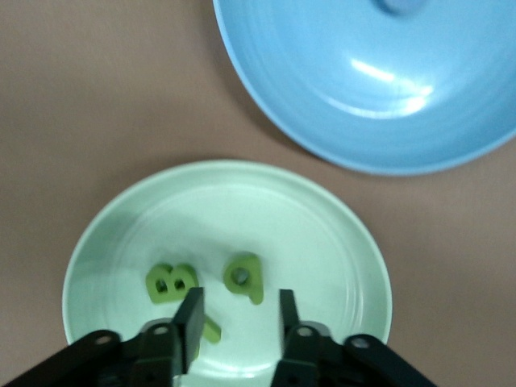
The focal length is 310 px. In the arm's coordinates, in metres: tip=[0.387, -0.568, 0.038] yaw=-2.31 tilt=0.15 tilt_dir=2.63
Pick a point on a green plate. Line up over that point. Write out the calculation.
Green plate: pixel (196, 214)
Going straight down, the gripper lands at: (242, 285)
Offset right in the image ≈ -0.025 m
Offset up in the image ≈ 0.046 m
Image right, in the arm's axes = (cos(yaw), sin(yaw)) = (cos(-2.31), sin(-2.31)) = (-0.674, -0.739)
Image up, in the arm's axes = (-sin(yaw), cos(yaw)) = (0.739, -0.674)
Move = offset right × image right + offset up × image up = -0.025 × (-0.674, -0.739) + 0.046 × (0.739, -0.674) = (0.051, -0.013) m
New position = tip + move = (0.387, -0.568) + (0.051, -0.013) = (0.438, -0.581) m
Distance to move = √(0.051² + (-0.013)²) = 0.053 m
Already lined up (within 0.02 m)? 0.053 ≥ 0.02, so no
